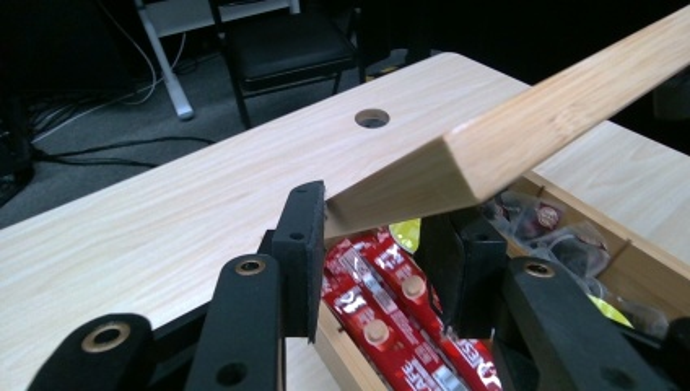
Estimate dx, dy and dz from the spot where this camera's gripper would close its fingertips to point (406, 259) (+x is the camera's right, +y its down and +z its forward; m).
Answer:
(0.033, 0.037, 0.134)

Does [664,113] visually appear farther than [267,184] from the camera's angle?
No

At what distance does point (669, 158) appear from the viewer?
421mm

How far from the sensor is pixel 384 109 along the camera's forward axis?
0.52m

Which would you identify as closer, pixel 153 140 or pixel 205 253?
pixel 205 253

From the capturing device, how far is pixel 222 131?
5.257 feet

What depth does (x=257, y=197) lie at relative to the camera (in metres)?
0.41

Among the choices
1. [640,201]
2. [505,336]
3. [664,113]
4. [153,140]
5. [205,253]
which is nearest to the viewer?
[505,336]

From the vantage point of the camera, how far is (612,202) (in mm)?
378

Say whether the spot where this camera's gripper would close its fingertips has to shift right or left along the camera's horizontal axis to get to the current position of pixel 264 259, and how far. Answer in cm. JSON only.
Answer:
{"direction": "left", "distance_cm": 2.6}

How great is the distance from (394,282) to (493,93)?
16.38 inches

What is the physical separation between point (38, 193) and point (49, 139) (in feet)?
1.28

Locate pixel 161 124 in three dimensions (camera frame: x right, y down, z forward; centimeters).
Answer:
(-86.2, -33.5, 165.4)

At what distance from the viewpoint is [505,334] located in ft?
0.24

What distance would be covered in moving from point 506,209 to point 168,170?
0.39 metres

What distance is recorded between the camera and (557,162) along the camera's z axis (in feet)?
1.40

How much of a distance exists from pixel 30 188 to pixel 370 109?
1541 mm

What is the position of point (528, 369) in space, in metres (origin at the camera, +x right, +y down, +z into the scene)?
(0.035, 0.033, 0.066)

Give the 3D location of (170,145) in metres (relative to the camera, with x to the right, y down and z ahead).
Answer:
(-0.767, -0.219, 1.541)

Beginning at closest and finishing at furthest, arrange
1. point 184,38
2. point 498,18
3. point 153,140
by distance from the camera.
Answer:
point 498,18 → point 153,140 → point 184,38

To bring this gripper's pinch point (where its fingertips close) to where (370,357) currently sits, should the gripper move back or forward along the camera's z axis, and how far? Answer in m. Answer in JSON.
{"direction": "forward", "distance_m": 0.096}

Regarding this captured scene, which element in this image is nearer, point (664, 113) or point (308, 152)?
point (664, 113)

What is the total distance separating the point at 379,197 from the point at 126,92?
2099 millimetres

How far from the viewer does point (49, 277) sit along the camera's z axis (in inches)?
13.40

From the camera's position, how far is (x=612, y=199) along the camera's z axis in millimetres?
381

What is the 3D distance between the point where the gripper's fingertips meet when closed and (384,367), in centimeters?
13.0

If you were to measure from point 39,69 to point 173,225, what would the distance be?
1.73m
